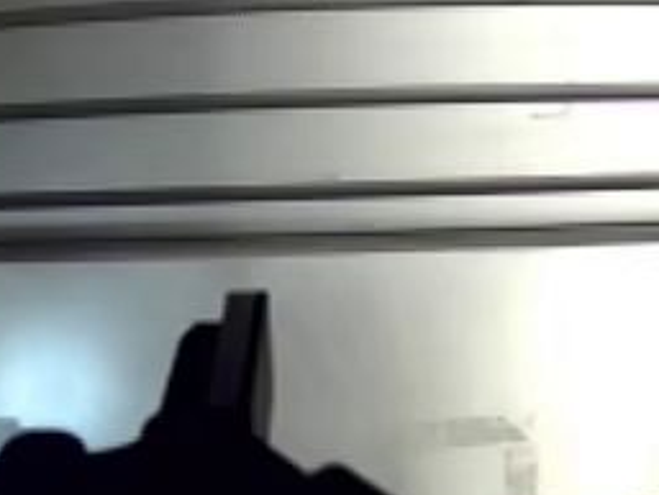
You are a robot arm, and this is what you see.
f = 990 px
Which is closer to where the photo was taken from, the point at (570, 1) or the point at (401, 483)? Answer in a sentence.
Depth-wise, of the point at (570, 1) and the point at (401, 483), the nearer is the point at (570, 1).

Is the separation between the point at (139, 103) and the camera under 8 inches? True or false?
false

I'm wondering how far the point at (321, 357) is from the point at (237, 385). Answer in a sentence.
The distance separating the point at (237, 385) and the point at (321, 357) is roughly 16.1 inches.

Relative to the camera, is the point at (237, 385) nearer than the point at (321, 357)? True or false?
true

